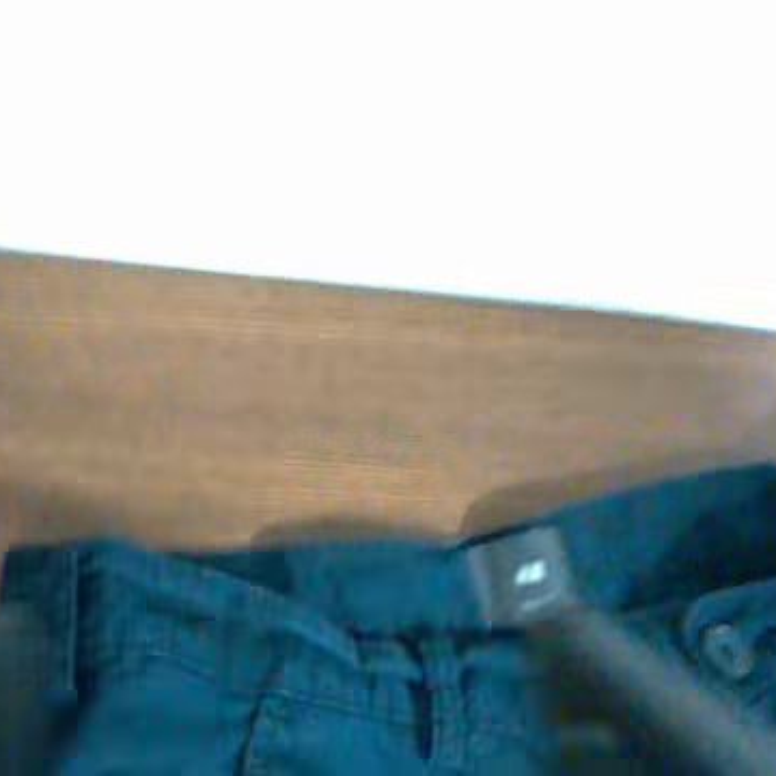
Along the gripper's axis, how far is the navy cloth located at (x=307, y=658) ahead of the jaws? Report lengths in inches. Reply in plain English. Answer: Something like 4 in.
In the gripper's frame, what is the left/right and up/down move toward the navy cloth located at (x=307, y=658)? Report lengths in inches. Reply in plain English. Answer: 0 in to the right and 4 in down, roughly.
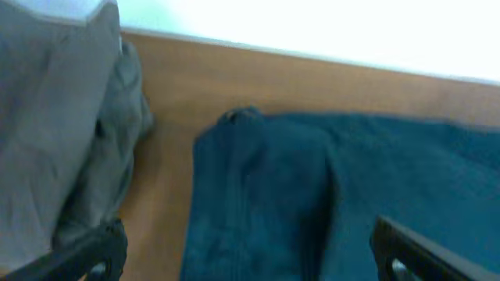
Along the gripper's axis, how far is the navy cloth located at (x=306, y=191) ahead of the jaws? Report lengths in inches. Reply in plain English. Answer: Something like 5 in.
